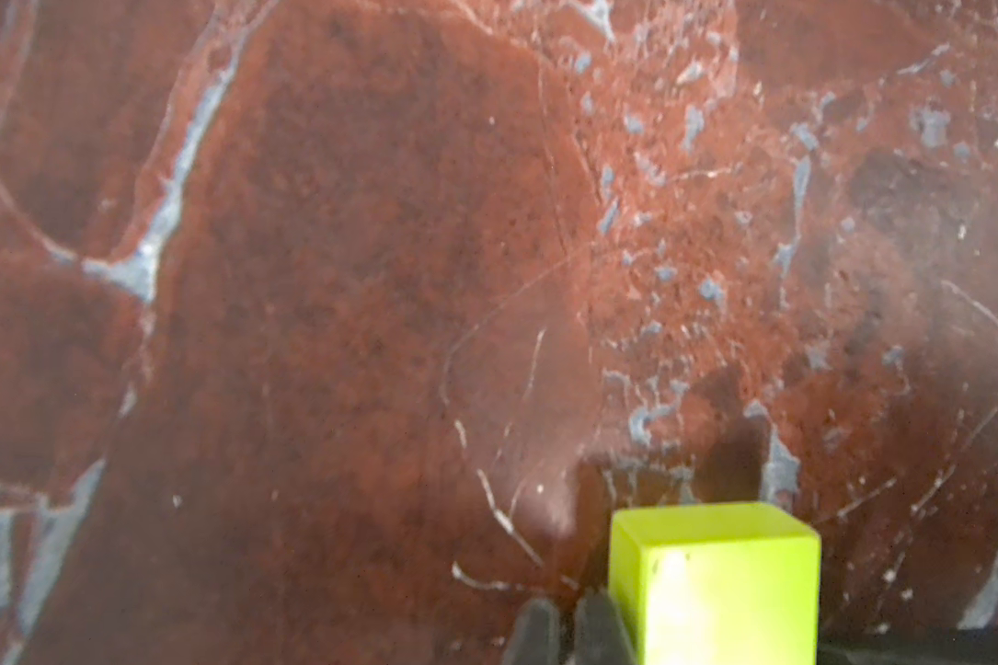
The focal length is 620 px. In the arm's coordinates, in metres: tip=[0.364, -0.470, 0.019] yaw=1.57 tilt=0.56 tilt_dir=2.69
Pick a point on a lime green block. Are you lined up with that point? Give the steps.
Lime green block: at (712, 567)
Spot straight below the gripper: (561, 613)
Gap right in the picture ≈ 0.018 m
Gap up in the picture ≈ 0.011 m
Picture right, in the arm's axes = (cos(yaw), sin(yaw)) = (cos(1.57), sin(1.57)) = (0.001, 1.000)
Picture up, in the arm's axes = (-sin(yaw), cos(yaw)) = (-1.000, 0.001)
Move = gap right × picture right + gap up × picture up = 0.018 × (0.001, 1.000) + 0.011 × (-1.000, 0.001) = (-0.011, 0.018) m
New position = tip + move = (0.364, -0.470) + (-0.011, 0.018) = (0.353, -0.452) m
Length of the move = √((-0.011)² + 0.018²) = 0.021 m
Lined up (within 0.02 m)? 0.021 ≥ 0.02, so no
